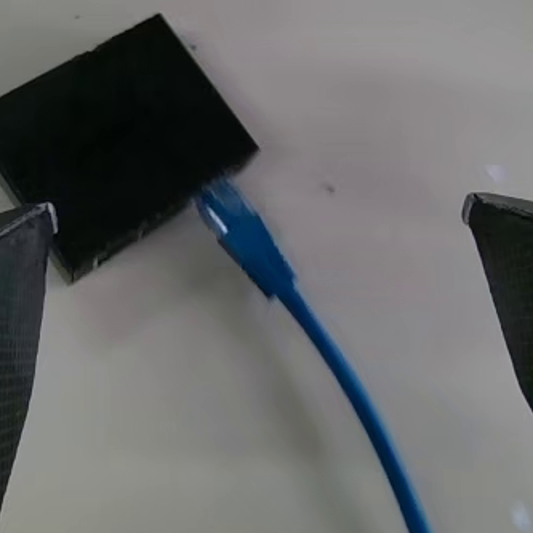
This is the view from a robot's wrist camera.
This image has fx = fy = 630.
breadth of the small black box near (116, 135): 6 centimetres.
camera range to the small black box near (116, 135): 15 centimetres.
